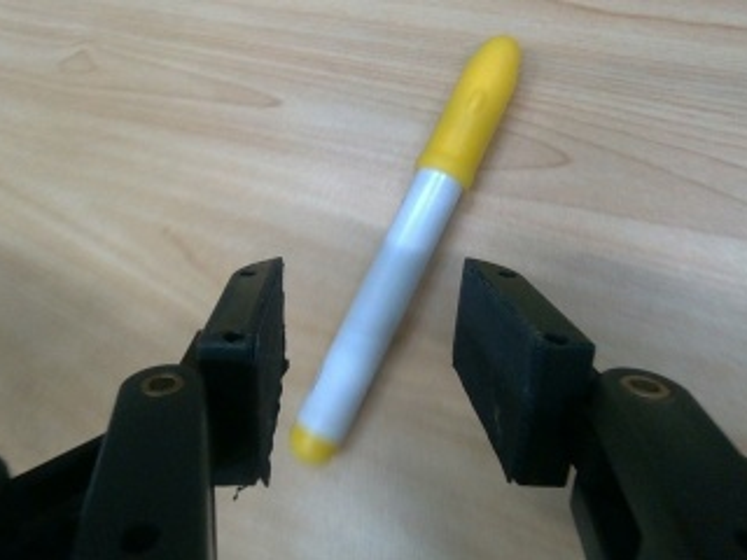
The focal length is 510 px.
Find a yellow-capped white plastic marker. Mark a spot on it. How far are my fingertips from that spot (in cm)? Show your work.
Where the fingertips would meet: at (361, 318), depth ≈ 11.2 cm
Yellow-capped white plastic marker: at (405, 250), depth ≈ 14.2 cm
Ahead = object depth − fingertip depth = 14.2 − 11.2 = 3.0 cm
Right of the fingertips ≈ 1.5 cm
Down from the fingertips ≈ -1.7 cm
Straight-line distance = √(ahead² + right² + down²) = √(3.0² + 1.5² + (-1.7)²) = 3.8 cm
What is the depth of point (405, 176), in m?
0.161
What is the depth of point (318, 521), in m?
0.147
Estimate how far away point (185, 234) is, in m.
0.182
